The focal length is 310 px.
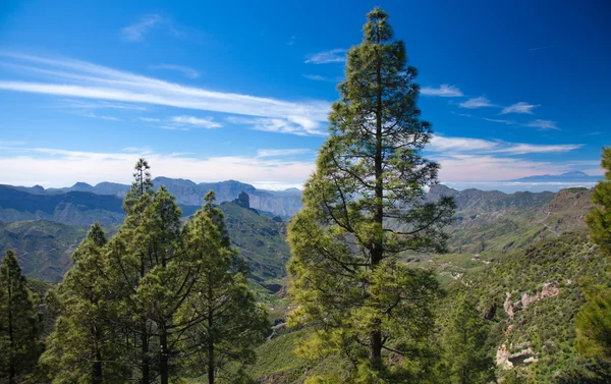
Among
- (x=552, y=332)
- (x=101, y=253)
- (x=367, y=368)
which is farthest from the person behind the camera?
(x=552, y=332)

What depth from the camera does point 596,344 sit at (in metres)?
10.2

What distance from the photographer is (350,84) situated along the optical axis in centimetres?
1235

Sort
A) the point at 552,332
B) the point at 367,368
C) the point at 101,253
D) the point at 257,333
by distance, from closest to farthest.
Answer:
the point at 367,368 < the point at 101,253 < the point at 257,333 < the point at 552,332

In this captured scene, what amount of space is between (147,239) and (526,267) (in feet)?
233

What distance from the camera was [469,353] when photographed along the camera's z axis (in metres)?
28.0

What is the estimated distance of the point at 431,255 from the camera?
12062 millimetres

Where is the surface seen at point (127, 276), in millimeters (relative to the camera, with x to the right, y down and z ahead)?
(-7895, 3755, 13930)

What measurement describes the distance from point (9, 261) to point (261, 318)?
14580 mm

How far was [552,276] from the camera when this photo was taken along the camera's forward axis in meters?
48.6

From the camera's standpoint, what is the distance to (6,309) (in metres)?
17.5

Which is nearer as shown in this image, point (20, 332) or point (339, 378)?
point (339, 378)

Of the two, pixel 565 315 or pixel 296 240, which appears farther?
pixel 565 315

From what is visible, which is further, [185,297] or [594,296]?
[185,297]

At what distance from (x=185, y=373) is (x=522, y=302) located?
49886mm

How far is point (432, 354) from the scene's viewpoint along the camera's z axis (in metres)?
11.0

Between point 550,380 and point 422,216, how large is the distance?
75.6 feet

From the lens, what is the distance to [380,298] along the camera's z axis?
1001cm

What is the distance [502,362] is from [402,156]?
38.8 meters

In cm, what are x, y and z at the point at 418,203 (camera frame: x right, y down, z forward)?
(406, 40, 1131)

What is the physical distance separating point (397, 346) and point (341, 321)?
2.46 m

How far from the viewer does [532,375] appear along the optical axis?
2877 cm

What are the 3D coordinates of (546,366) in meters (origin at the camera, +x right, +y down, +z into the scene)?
(22.10, 15.98, 28.77)
